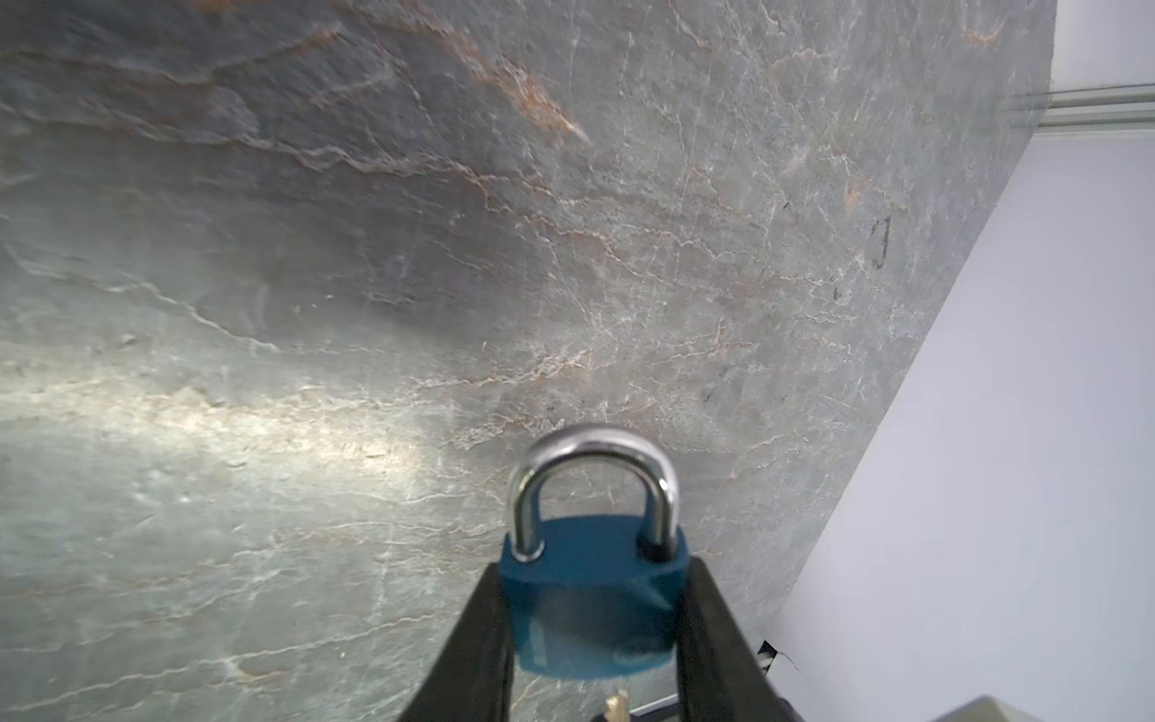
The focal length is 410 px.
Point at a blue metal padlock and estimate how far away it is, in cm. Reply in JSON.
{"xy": [591, 575], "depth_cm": 8.0}
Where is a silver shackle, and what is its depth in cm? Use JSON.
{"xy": [575, 444], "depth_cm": 7.8}
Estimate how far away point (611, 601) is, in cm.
7.9
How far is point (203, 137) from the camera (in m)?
0.096
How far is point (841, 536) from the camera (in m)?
0.500
